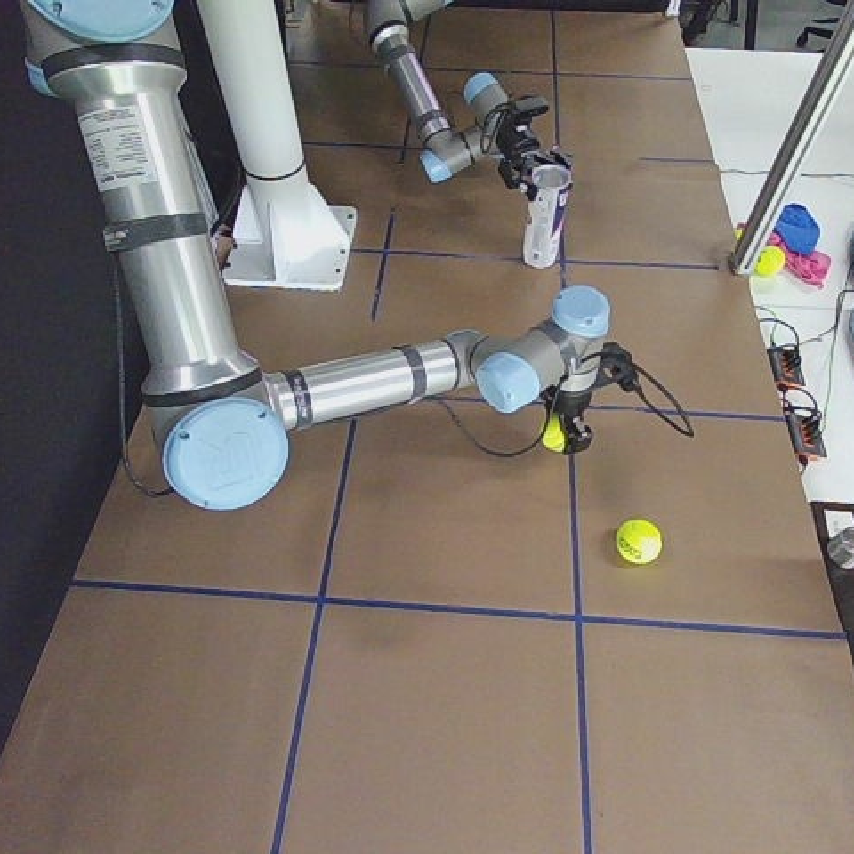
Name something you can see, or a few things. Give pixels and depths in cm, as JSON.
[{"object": "yellow tennis ball", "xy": [639, 539], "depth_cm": 101.8}, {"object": "yellow ball on desk", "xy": [771, 262], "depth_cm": 155.0}, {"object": "aluminium frame post", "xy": [840, 66], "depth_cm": 105.8}, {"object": "blue cloth", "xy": [796, 225], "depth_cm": 168.1}, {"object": "silver metal cup", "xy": [851, 547], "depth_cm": 108.8}]
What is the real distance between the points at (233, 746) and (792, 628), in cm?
83.6
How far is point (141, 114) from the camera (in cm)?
56.1
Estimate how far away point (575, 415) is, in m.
1.007
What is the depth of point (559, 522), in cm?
109.9
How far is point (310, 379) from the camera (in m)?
0.829
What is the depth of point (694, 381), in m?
1.273
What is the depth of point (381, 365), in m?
0.873
